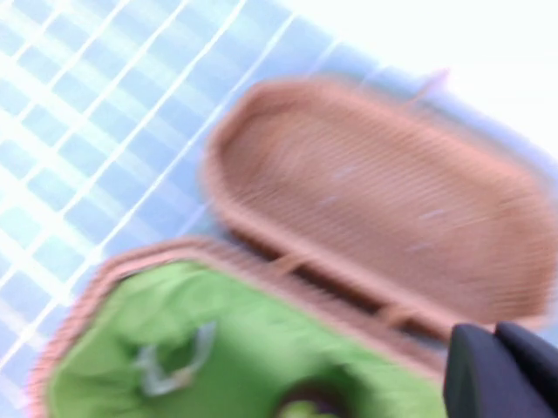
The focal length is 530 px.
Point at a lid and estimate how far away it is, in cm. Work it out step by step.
Pixel: (384, 204)
Edge pixels: (222, 121), (549, 287)
Size in pixels = sqrt((549 - 222)^2 + (287 - 121)^2) = 367 px
Real size: about 31.7 cm
Depth = focal length * real size / size in pixels = 530 * 31.7 / 367 = 45.8 cm
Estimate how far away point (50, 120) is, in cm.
50.2
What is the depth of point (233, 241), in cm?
46.8
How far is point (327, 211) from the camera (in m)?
0.472
